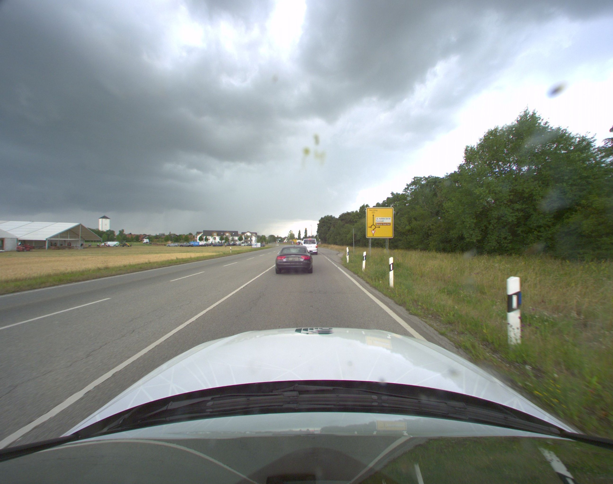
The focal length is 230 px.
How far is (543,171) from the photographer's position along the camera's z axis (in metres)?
13.7

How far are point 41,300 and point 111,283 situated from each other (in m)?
2.80

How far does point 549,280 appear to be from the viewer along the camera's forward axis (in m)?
7.34

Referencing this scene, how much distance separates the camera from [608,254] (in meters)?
9.90

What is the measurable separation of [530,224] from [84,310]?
76.5 ft

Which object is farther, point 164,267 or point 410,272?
point 164,267

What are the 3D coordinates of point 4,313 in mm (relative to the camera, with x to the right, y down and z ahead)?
(-7183, 1676, 5384)

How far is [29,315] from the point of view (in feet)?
16.8

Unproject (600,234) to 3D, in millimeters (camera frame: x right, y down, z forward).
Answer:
(14067, -321, 11152)

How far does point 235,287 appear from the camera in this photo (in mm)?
8039

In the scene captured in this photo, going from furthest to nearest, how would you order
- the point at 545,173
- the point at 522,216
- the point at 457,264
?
the point at 522,216
the point at 545,173
the point at 457,264

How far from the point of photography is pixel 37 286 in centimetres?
857

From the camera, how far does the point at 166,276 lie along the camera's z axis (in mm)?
11051

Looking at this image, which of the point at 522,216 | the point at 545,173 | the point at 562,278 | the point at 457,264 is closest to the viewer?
the point at 562,278

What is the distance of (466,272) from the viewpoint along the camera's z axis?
28.7ft

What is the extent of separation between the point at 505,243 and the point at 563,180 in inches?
181

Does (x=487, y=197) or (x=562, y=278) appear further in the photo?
(x=487, y=197)

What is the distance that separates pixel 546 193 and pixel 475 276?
33.2 ft

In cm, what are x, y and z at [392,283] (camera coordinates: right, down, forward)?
(281, 146, 788)

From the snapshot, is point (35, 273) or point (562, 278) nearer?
point (562, 278)

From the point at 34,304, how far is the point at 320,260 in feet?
51.0

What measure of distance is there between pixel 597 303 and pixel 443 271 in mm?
5591

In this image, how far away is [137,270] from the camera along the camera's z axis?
535 inches
